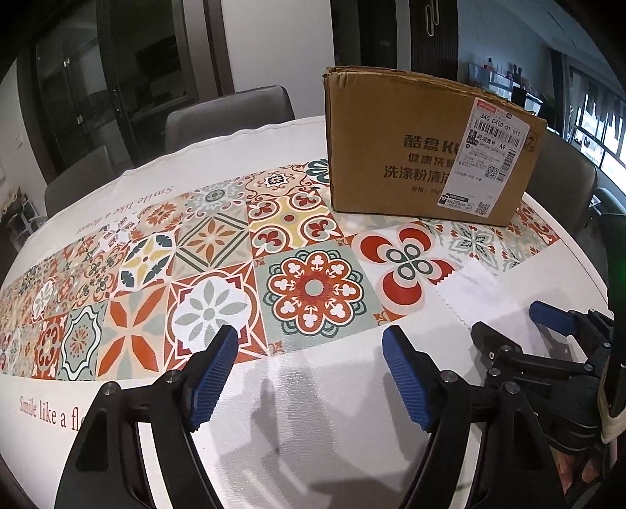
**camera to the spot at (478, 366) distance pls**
0.134 meters

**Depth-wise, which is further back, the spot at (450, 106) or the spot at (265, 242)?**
the spot at (265, 242)

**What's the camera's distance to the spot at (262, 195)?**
0.299 meters

